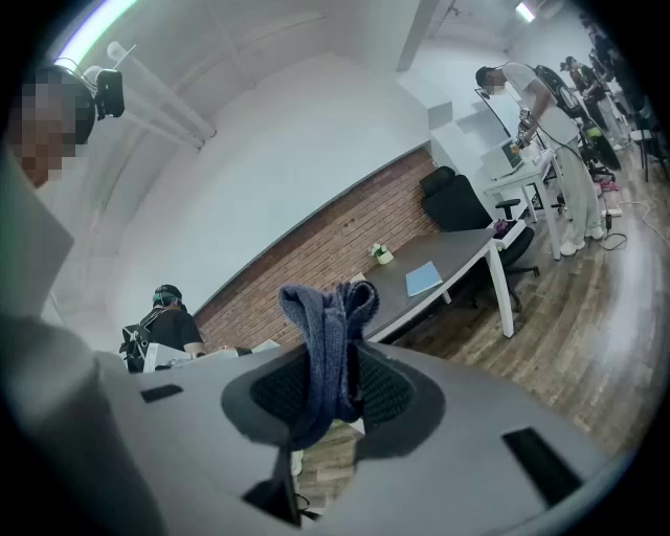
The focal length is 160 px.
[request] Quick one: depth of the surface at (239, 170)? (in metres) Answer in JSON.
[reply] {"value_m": 1.124}
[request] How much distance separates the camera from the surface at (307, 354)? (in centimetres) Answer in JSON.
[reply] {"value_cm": 8.9}
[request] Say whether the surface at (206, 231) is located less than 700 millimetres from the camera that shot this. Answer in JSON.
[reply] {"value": false}
